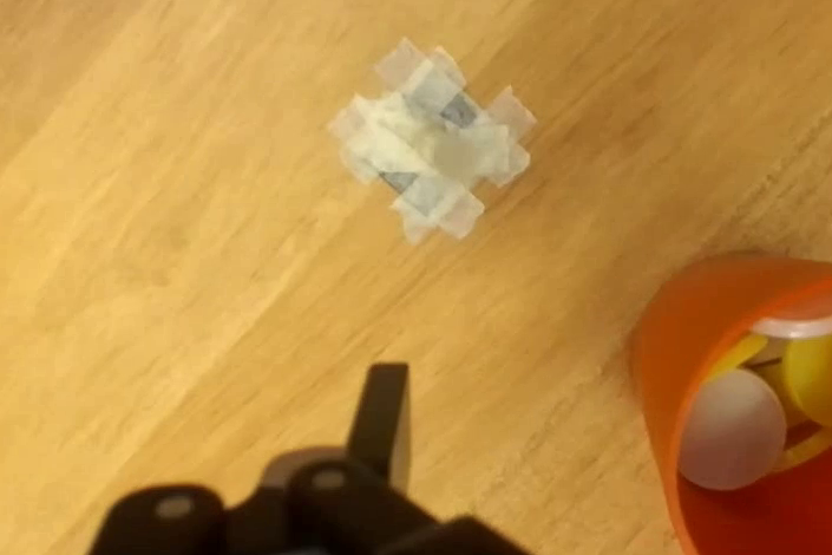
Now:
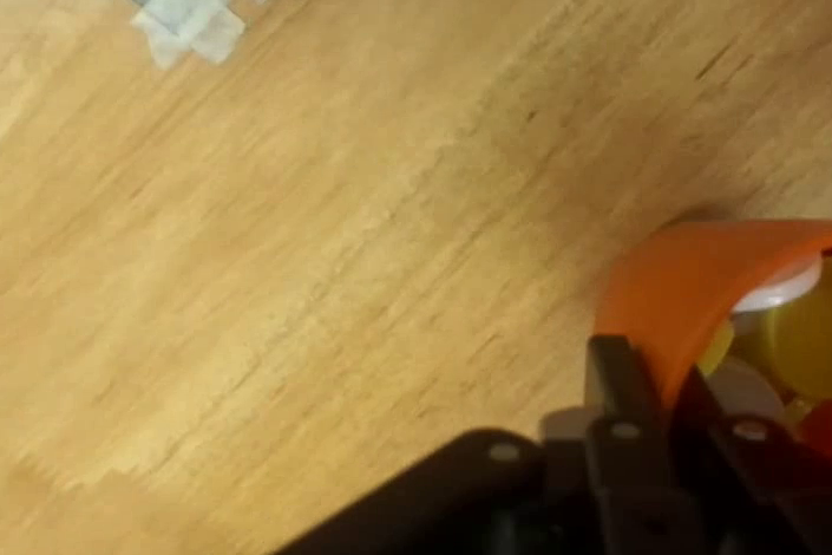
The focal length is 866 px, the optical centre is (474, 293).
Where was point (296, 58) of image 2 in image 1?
[527, 234]
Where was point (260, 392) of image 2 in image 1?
hidden
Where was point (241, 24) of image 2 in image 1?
[481, 206]
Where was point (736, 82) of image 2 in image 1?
out of view
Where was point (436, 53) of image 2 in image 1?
[647, 227]
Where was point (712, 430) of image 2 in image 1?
on the gripper
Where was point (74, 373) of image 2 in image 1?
hidden
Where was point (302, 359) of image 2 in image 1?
[513, 509]
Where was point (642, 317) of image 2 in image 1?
moved
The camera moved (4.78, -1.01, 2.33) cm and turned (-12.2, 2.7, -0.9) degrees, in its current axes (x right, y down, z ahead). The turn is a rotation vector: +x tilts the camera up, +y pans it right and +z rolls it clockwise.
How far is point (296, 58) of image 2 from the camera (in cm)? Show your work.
In image 1: (527, 234)
Lens distortion: small
Corrected for the turn = (527, 234) rotated by (12.2, -2.7, 0.9) degrees = (490, 44)
Disparity in x = 490 - 296 = 194 px
Pixels from centre = 490 - 474 = 16 px
Depth = (focal length * move right - pixels from centre * move ahead) / disparity = (866 * 4.78 - 16 * 2.33) / 194 = (4139.48 - 37.28) / 194 = 4102.2 / 194 = 21.1 cm
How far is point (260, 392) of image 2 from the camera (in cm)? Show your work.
In image 1: hidden, so can't triangulate
Depth by eye ~ 25.2 cm
